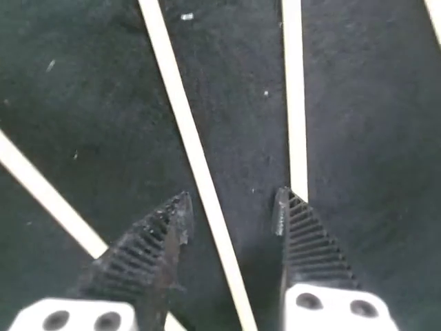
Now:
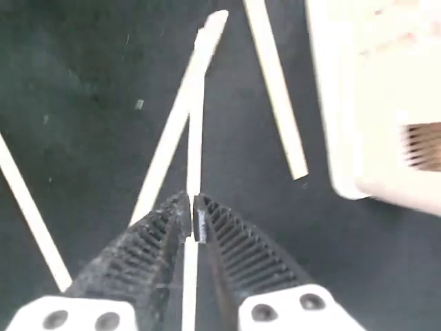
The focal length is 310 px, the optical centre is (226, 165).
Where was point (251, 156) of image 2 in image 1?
[373, 65]
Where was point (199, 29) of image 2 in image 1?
out of view
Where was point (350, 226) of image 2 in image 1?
out of view
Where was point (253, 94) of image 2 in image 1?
out of view
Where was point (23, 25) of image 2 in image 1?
out of view
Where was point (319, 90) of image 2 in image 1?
out of view
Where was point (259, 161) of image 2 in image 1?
[387, 72]
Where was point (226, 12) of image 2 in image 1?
out of view
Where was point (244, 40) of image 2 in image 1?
out of view
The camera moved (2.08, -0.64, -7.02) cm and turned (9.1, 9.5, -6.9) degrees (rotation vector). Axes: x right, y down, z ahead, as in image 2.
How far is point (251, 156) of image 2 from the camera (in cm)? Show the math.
Same point in image 1: (373, 65)
Lens distortion: small
With the camera's turn undone = (373, 65) rotated by (-9.1, -9.5, 6.9) degrees = (318, 135)
Shift in x = 318 − 251 = 67 px
Pixels from centre = 318 − 226 = 92 px
Depth = (focal length × move right − pixels from centre × move ahead) / shift = (310 × 2.08 − 92 × (-7.02)) / 67 = (644.8 − (-645.84)) / 67 = 1290.64 / 67 = 19.3 cm
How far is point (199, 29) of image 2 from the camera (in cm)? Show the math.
Same point in image 1: out of view, so can't triangulate
Depth by eye ≈ 18.3 cm
